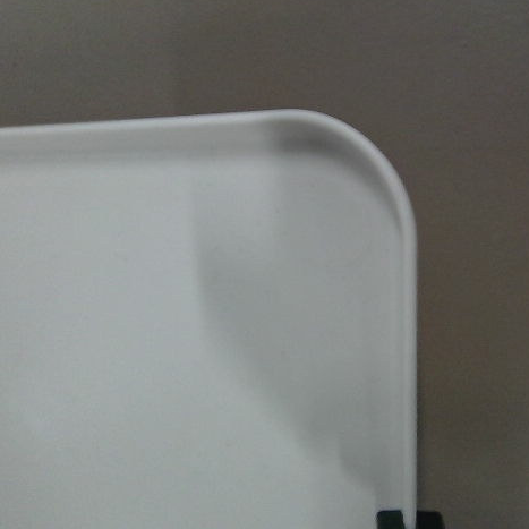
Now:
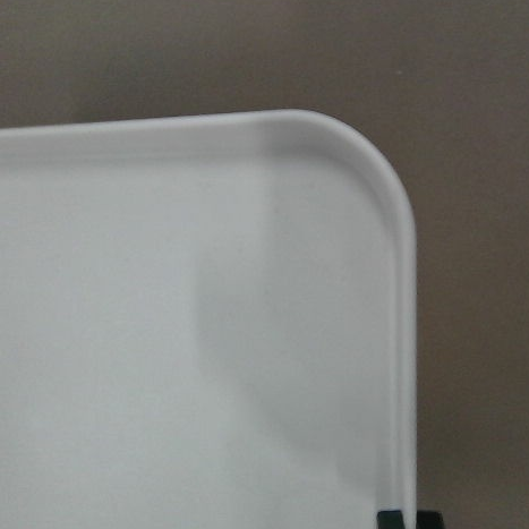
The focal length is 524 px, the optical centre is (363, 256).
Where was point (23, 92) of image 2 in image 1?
out of view
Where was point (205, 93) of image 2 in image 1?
out of view
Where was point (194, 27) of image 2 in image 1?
out of view
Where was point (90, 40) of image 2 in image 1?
out of view
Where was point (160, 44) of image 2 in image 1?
out of view
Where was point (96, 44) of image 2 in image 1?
out of view
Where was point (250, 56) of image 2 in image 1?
out of view
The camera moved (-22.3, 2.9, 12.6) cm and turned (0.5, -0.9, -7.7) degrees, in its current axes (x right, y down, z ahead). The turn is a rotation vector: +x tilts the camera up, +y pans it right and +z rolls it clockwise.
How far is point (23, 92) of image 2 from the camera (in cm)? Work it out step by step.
Match in image 1: out of view, so can't triangulate
Depth ≈ 29.7 cm
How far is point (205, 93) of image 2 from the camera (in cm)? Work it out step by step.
Match in image 1: out of view, so can't triangulate
Depth ≈ 26.0 cm
